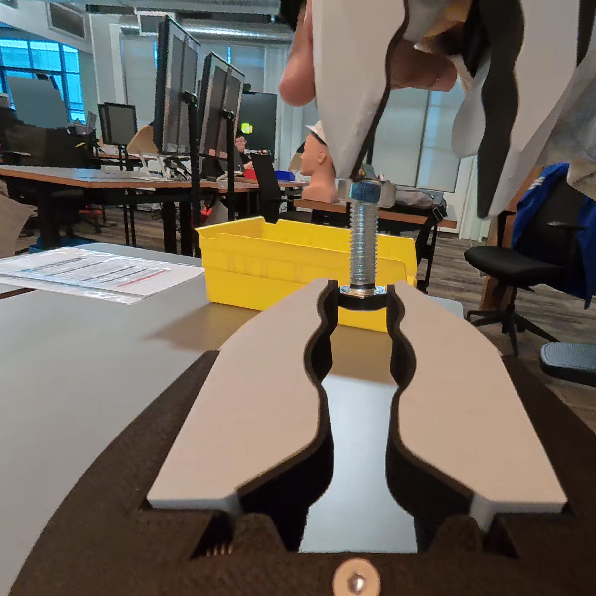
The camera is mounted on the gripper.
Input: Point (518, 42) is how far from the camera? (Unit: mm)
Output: Roughly 115 millimetres.
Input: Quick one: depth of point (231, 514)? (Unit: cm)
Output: Roughly 6.4 centimetres.
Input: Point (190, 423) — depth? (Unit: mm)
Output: Roughly 80 millimetres.
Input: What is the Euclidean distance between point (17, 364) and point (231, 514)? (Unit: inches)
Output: Roughly 16.6 inches.
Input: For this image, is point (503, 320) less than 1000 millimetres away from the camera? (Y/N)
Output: N.
